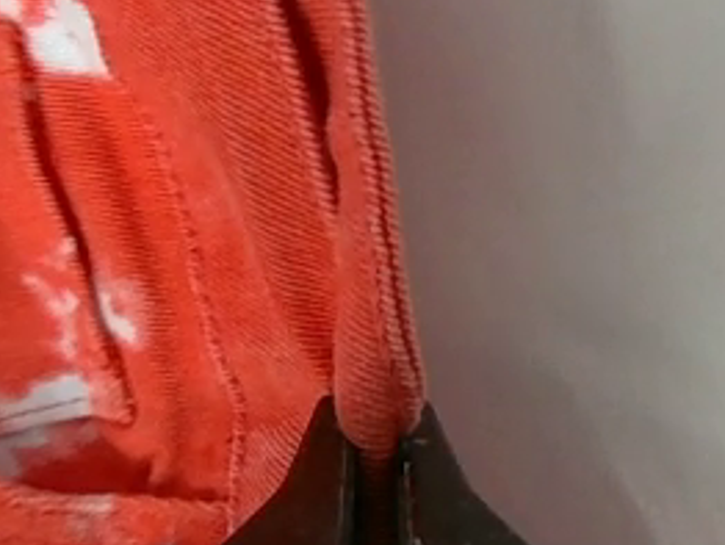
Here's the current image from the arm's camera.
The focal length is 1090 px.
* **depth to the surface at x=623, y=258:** 16 centimetres
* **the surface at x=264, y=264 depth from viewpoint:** 16 centimetres
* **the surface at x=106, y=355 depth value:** 18 centimetres
